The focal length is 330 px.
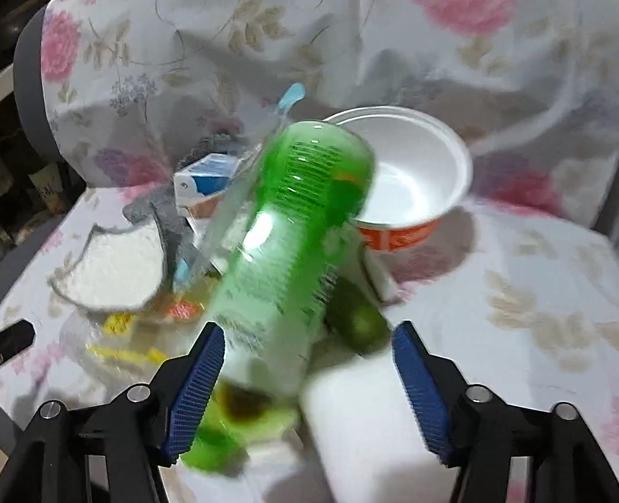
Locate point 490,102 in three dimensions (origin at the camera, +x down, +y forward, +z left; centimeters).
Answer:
(-13.9, 24.9, -17.2)

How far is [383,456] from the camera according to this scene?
14.1cm

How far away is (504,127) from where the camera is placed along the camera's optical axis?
263 millimetres

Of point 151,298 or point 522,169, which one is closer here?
point 151,298

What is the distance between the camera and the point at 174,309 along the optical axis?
0.217 metres

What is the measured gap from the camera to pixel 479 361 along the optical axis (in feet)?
0.655

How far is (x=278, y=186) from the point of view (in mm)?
168

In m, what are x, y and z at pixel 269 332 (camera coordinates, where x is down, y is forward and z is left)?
(0.037, 0.147, 0.019)

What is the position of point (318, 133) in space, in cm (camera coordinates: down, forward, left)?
(-6.5, 17.2, -0.5)

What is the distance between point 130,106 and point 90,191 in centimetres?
22.3

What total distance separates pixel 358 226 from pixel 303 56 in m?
0.171

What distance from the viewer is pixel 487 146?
0.285 m

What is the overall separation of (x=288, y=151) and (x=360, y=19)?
17.2 centimetres

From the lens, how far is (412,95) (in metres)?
0.269

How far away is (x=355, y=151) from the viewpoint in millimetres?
173

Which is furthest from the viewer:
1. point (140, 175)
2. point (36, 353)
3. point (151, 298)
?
point (140, 175)

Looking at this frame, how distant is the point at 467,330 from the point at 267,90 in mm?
279

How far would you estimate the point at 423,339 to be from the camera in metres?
0.221

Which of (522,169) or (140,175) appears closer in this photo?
(522,169)

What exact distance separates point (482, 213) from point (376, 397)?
0.239 m

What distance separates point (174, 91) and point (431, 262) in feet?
1.006

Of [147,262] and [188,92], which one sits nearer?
[147,262]

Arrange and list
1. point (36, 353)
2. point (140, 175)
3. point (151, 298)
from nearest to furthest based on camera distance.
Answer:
point (151, 298)
point (36, 353)
point (140, 175)
